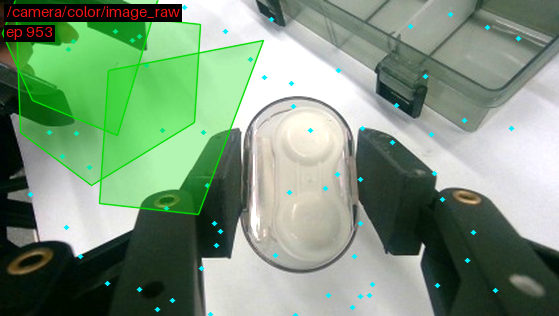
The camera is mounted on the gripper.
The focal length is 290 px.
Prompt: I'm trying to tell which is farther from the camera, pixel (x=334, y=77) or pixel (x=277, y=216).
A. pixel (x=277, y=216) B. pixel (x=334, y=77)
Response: B.

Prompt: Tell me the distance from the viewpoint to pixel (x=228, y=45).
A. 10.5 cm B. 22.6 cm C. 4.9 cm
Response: B.

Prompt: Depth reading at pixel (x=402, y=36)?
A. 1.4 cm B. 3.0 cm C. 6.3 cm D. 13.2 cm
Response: D.

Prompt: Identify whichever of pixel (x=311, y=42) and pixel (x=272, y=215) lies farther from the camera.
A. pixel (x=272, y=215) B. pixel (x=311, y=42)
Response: B.

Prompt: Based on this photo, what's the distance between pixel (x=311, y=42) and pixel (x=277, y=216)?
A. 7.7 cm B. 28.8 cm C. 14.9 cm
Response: C.

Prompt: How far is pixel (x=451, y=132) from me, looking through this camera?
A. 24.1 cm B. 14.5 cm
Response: B.

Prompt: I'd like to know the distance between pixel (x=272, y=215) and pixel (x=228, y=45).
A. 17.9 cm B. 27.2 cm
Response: A.

